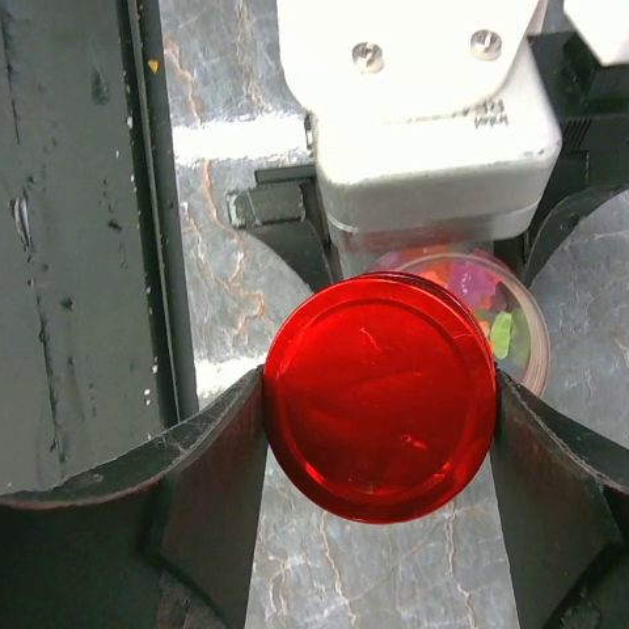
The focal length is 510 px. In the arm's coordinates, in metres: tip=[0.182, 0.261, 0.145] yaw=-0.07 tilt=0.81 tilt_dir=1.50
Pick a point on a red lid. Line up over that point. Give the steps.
Red lid: pixel (380, 370)
Spot straight below the gripper: (381, 387)
Error right in the picture ≈ 0.000 m
Error up in the picture ≈ 0.008 m
Picture right, in the arm's axes = (cos(yaw), sin(yaw)) = (cos(-0.07), sin(-0.07)) = (0.998, -0.070)
Picture up, in the arm's axes = (-sin(yaw), cos(yaw)) = (0.070, 0.998)
Move = error right · picture right + error up · picture up = 0.000 · (0.998, -0.070) + 0.008 · (0.070, 0.998) = (0.001, 0.008) m
Target = tip + move = (0.182, 0.261) + (0.001, 0.008) = (0.183, 0.269) m
Distance to move = √(0.001² + 0.008²) = 0.008 m
Lined up before moving (within 0.02 m)? 0.008 < 0.02, so yes
